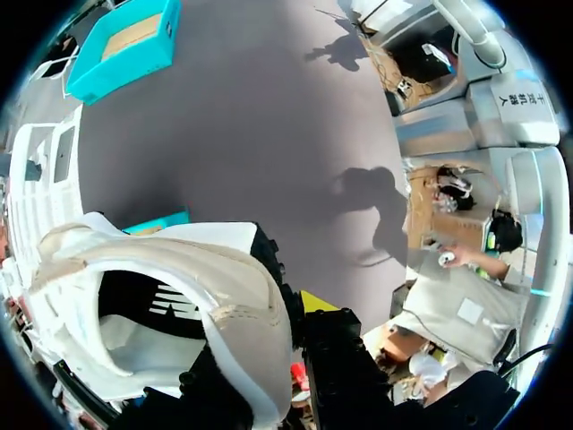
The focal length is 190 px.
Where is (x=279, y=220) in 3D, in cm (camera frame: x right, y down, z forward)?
(-1.2, 0.3, 44.1)

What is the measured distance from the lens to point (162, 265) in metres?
0.067

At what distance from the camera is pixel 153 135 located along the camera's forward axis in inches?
13.08

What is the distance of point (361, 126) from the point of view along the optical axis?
0.466 meters

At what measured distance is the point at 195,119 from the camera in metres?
0.356

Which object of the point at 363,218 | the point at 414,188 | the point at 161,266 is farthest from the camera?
the point at 414,188

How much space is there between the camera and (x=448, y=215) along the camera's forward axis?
1479mm

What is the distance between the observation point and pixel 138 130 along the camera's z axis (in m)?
0.317

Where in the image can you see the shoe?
[180, 296]

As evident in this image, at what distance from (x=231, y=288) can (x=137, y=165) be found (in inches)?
17.50

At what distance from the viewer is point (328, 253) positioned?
1.603 ft

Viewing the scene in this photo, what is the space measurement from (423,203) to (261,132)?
194.6 cm

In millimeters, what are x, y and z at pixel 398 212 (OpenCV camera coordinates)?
(374, -22, 543)

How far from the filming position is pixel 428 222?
5.502 ft

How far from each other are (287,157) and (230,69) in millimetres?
284

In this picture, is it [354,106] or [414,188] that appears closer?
[354,106]

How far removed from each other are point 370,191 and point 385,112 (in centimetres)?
28.2

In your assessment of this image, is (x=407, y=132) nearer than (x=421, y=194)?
Yes
